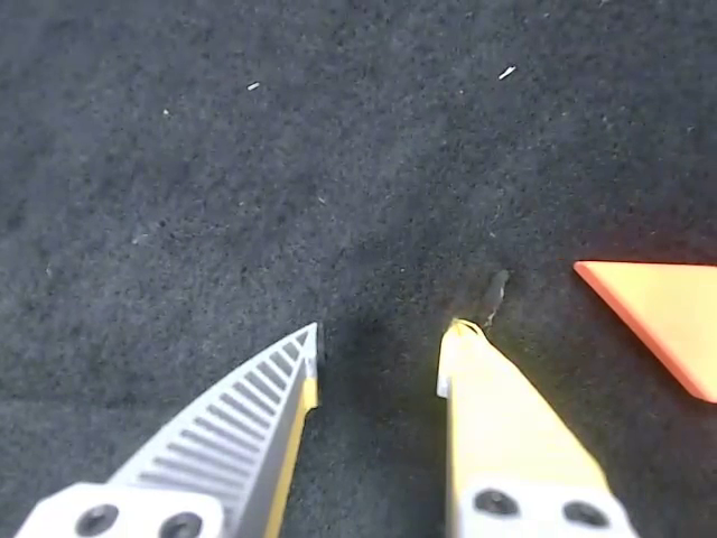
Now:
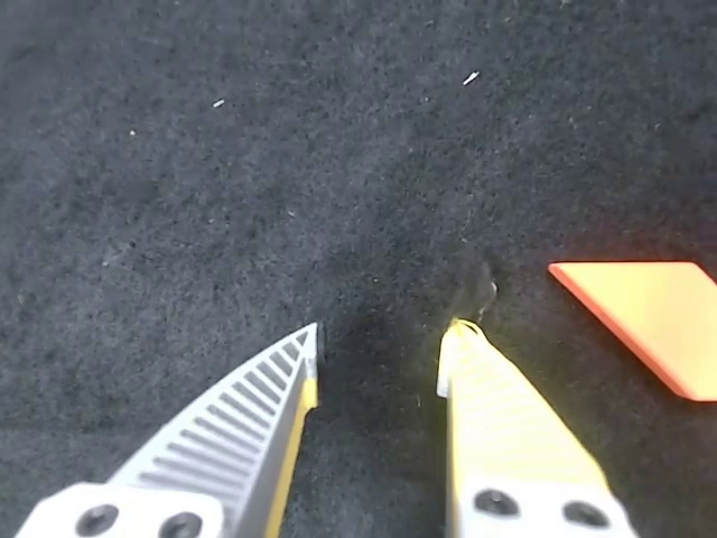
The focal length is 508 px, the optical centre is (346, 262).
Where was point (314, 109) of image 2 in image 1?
[348, 96]
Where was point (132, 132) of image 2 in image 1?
[166, 112]
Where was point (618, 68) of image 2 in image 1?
[654, 70]
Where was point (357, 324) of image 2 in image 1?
[382, 313]
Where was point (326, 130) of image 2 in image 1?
[360, 118]
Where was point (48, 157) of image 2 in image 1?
[81, 133]
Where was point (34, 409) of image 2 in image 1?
[58, 382]
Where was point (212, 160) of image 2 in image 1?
[244, 143]
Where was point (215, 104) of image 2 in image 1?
[250, 87]
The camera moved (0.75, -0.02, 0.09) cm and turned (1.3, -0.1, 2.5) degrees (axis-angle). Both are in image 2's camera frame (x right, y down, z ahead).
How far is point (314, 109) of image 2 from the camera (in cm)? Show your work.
Same point in image 1: (348, 96)
Lens distortion: small
With the camera's turn undone = (348, 96) rotated by (-1.3, 0.1, -2.5) degrees = (342, 109)
Disparity in x = 342 - 314 = 28 px
Pixels from centre = 342 - 346 = -4 px
Depth = (focal length * move right - pixels from centre * move ahead) / disparity = (508 * 0.75 - (-4) * 0.09) / 28 = (381 - (-0.36)) / 28 = 381.36 / 28 = 13.6 cm
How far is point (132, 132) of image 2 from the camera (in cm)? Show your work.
Same point in image 1: (166, 112)
Lens distortion: small
With the camera's turn undone = (166, 112) rotated by (-1.3, 0.1, -2.5) degrees = (162, 132)
Disparity in x = 162 - 132 = 30 px
Pixels from centre = 162 - 346 = -184 px
Depth = (focal length * move right - pixels from centre * move ahead) / disparity = (508 * 0.75 - (-184) * 0.09) / 30 = (381 - (-16.56)) / 30 = 397.56 / 30 = 13.3 cm
